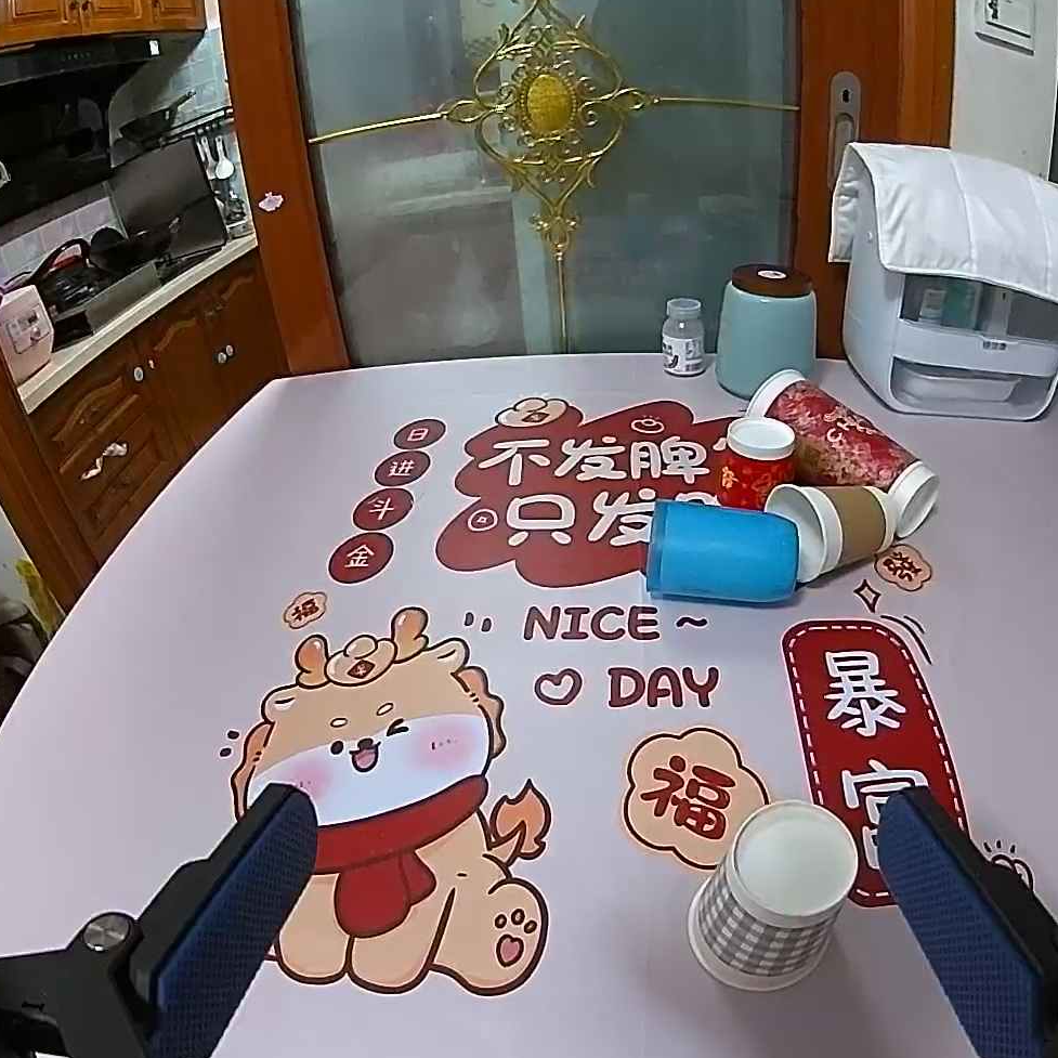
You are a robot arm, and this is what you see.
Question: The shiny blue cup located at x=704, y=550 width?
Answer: Around 6.4 cm across.

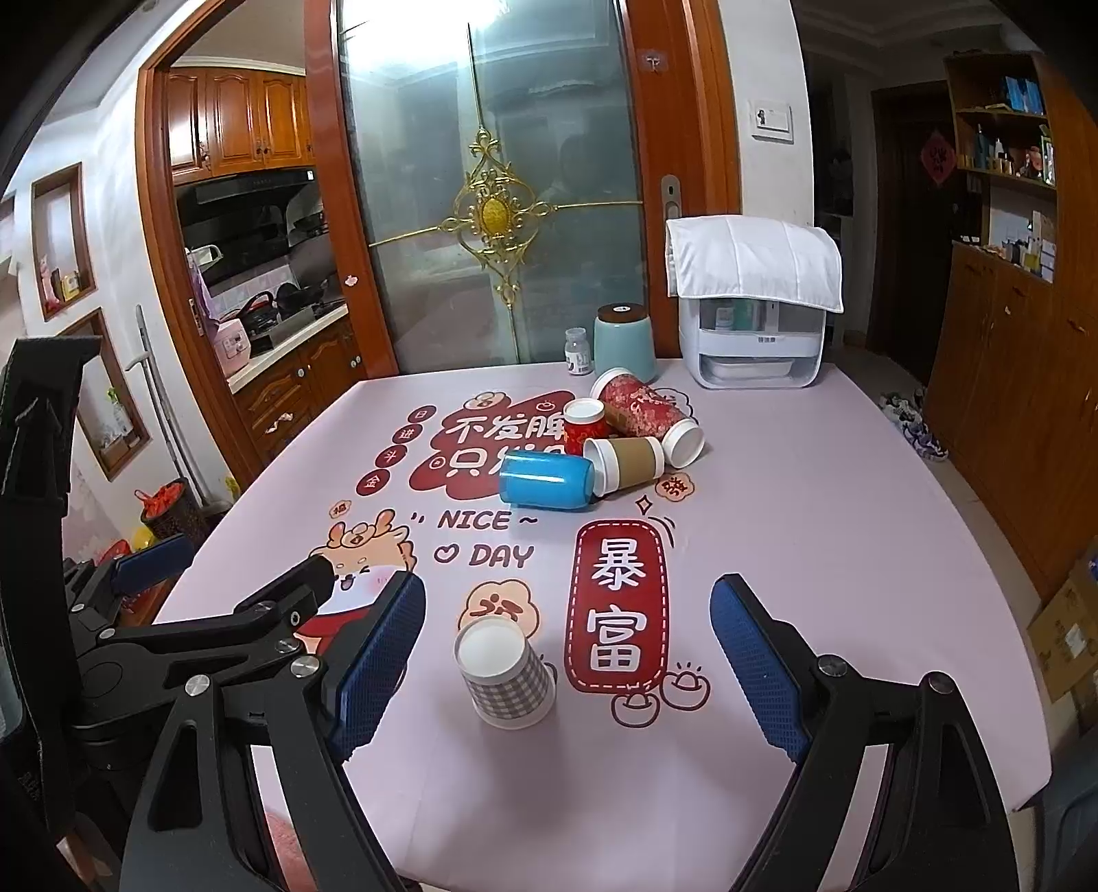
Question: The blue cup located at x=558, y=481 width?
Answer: Around 6.4 cm across.

